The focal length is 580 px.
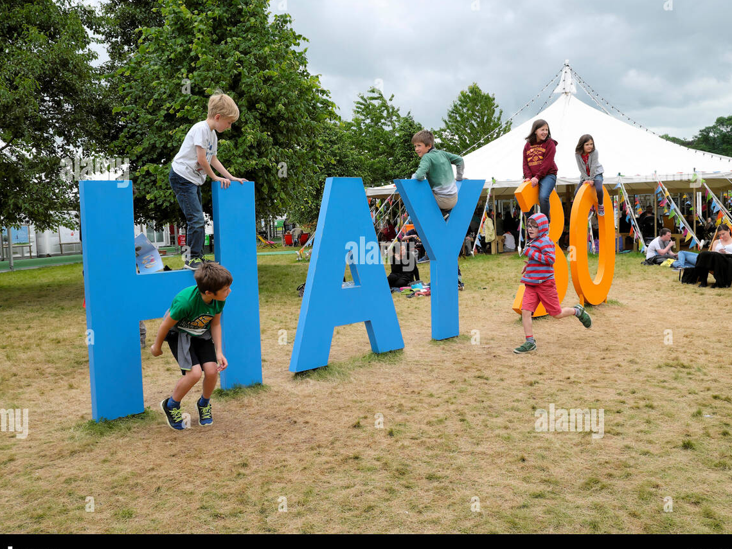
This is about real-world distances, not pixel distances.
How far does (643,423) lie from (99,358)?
4.42 meters

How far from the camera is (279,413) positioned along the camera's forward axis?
202 inches

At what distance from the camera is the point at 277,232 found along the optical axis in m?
53.4

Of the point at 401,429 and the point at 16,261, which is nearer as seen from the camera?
the point at 401,429

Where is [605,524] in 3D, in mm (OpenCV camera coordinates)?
(1249, 1304, 3005)

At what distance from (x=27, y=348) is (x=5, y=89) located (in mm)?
5999

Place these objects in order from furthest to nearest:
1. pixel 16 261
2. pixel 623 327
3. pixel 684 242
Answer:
pixel 16 261
pixel 684 242
pixel 623 327

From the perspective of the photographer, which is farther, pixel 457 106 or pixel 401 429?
pixel 457 106

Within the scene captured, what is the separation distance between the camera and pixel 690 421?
4.52 meters

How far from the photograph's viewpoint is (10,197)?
12.2 m

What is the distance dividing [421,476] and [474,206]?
525 centimetres

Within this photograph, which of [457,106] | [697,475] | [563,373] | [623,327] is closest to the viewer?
[697,475]

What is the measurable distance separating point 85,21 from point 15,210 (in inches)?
220

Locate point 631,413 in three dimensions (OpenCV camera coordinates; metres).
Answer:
(2.20, 1.15, 4.77)

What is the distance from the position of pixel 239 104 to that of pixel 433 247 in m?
7.96

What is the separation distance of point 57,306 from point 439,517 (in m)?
12.3

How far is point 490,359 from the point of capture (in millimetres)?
6819

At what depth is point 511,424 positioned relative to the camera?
463cm

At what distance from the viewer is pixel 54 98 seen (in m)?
13.6

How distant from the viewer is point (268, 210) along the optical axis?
16397 millimetres

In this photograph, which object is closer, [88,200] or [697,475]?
[697,475]

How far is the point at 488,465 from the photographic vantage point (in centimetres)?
385

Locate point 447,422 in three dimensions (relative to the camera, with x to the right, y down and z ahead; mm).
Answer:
(670, 1211, 4767)
